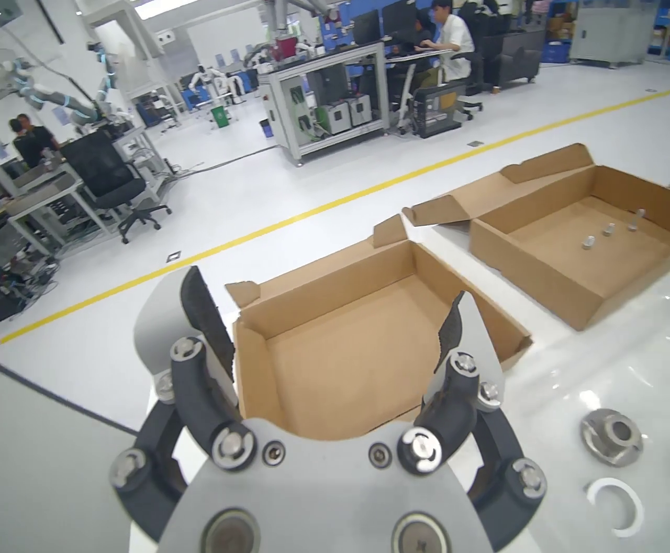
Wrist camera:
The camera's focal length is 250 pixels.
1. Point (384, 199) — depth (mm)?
Roughly 2043 millimetres.
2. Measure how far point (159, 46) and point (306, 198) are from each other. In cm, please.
Somewhere around 567 centimetres.
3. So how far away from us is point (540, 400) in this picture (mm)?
268 millimetres from the camera.
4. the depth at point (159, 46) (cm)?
Roughly 470 centimetres.
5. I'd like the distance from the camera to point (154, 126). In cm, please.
Around 541 centimetres.
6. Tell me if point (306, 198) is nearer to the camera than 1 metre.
no
